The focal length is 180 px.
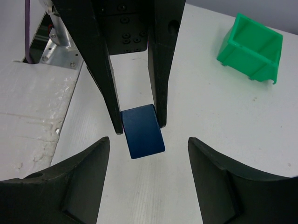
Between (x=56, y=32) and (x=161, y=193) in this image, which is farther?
(x=56, y=32)

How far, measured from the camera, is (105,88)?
5.25 inches

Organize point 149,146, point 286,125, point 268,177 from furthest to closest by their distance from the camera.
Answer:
point 286,125, point 149,146, point 268,177

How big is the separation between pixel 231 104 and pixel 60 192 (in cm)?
47.9

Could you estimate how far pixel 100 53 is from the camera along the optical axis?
0.396 ft

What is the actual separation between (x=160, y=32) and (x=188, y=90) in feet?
1.158

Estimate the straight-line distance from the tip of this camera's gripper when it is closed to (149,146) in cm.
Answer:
1.0

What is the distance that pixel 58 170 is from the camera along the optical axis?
7.9cm

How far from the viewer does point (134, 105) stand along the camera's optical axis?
418 millimetres

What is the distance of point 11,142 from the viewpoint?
1.104 feet

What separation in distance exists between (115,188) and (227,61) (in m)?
0.430

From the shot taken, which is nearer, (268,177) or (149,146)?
(268,177)

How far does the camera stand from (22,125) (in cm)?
35.2

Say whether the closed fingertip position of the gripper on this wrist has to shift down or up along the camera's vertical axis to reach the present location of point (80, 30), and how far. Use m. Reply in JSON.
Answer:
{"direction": "up", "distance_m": 0.070}

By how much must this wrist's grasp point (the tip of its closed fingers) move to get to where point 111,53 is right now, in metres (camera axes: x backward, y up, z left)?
(-0.026, 0.077, 0.039)

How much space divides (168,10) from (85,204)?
4.75 inches

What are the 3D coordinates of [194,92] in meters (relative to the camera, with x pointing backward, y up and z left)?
(-0.466, 0.058, -0.107)

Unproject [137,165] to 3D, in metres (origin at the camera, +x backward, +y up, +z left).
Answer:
(-0.370, -0.103, 0.032)

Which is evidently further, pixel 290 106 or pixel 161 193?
pixel 290 106

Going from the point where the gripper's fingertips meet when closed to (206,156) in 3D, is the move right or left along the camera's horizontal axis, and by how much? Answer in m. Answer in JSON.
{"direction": "right", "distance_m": 0.031}

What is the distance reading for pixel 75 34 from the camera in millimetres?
112

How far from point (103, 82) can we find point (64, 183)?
0.079 m

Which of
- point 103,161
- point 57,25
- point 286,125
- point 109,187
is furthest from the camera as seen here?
point 286,125

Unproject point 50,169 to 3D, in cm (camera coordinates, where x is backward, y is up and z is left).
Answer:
(-8.2, -2.5, 4.6)

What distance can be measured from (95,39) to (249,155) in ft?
1.438

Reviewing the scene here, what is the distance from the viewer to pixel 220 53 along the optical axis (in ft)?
1.625

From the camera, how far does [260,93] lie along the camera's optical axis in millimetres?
511
